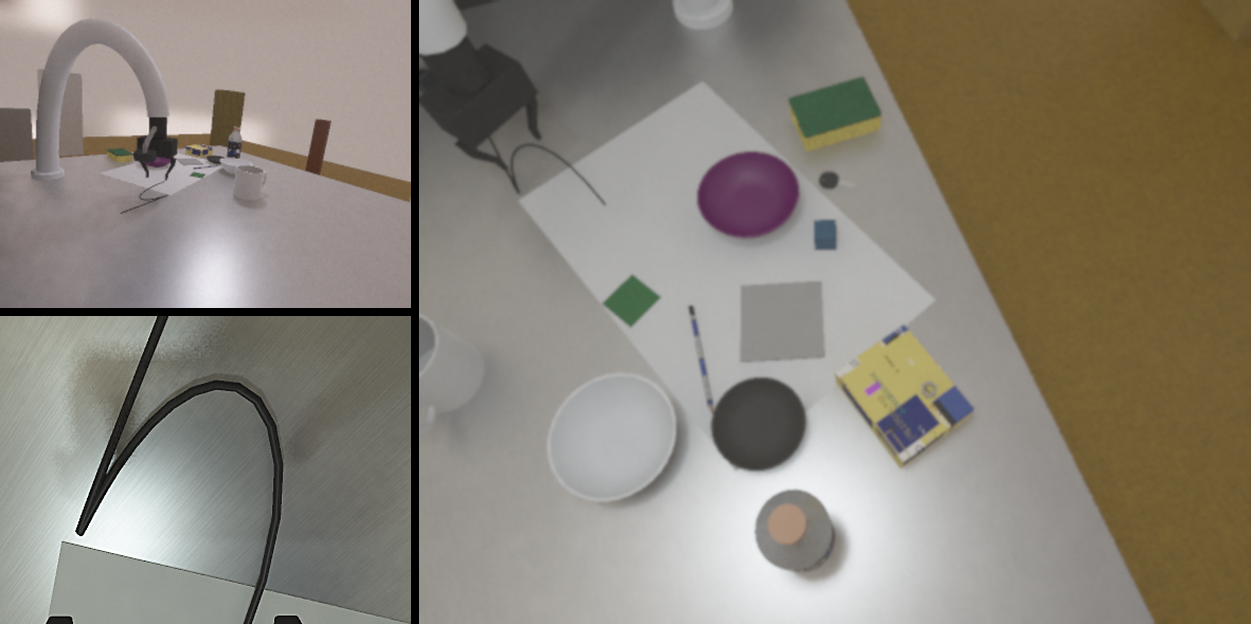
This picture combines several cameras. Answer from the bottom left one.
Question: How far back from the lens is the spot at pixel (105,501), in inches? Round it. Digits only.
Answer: 5

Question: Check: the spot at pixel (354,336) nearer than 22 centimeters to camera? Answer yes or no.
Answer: Yes.

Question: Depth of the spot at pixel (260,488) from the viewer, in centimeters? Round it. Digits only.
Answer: 14

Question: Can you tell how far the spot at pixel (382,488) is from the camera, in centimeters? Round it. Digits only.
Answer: 14

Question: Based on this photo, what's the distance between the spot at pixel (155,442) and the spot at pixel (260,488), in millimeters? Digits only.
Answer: 42

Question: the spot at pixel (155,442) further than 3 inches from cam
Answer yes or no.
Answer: Yes.

